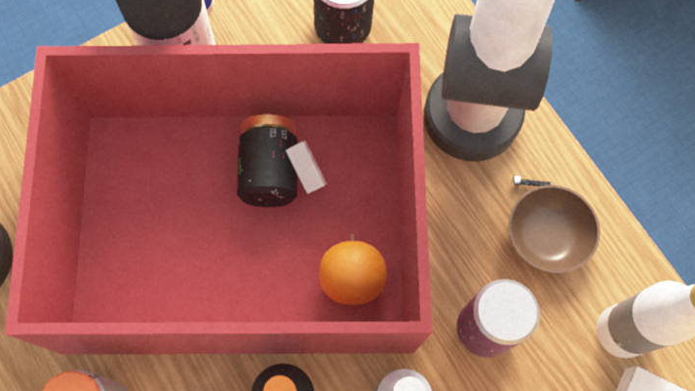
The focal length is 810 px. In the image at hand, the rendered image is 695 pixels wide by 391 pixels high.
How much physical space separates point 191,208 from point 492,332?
1.258 ft

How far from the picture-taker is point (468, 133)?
3.169 feet

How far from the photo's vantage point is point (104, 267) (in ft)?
3.083

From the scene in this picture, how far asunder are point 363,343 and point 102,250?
335mm

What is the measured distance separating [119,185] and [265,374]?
12.87 inches

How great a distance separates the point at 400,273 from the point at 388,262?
0.018 metres

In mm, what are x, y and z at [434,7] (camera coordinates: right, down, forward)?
(112, -243, 1055)

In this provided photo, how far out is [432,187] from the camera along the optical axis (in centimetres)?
98.2

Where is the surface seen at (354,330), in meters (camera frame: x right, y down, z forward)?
(0.006, 0.126, 0.759)

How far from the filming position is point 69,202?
912mm

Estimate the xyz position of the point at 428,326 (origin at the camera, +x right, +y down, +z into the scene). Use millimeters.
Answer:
(75, 122, 762)

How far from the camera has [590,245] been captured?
3.089ft

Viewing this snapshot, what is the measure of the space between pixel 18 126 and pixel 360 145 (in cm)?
42.5

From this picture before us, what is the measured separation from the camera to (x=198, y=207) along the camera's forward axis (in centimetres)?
96.4

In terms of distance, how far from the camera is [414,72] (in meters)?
0.839

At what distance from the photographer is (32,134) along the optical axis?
810mm

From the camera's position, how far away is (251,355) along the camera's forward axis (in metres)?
0.917

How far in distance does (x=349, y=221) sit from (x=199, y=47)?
0.891 ft
